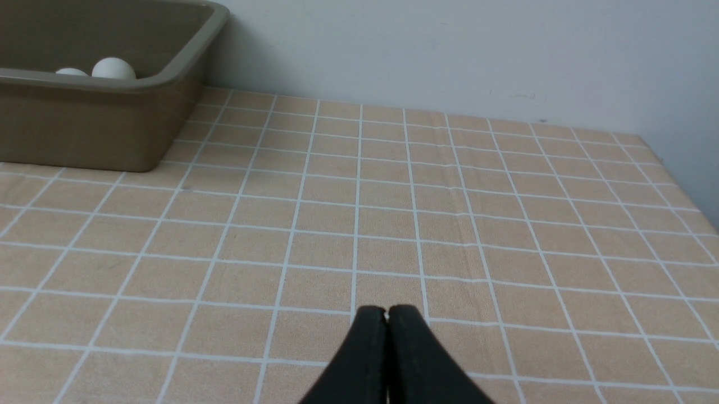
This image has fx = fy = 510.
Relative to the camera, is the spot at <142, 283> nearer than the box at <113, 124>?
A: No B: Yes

B: Yes

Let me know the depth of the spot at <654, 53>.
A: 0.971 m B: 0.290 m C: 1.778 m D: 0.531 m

D: 0.531 m

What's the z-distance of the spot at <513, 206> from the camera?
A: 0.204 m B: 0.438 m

B: 0.438 m

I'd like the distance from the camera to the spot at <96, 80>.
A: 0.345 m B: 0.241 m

A: 0.345 m

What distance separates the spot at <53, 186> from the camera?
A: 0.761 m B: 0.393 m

B: 0.393 m

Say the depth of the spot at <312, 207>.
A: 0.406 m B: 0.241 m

A: 0.406 m

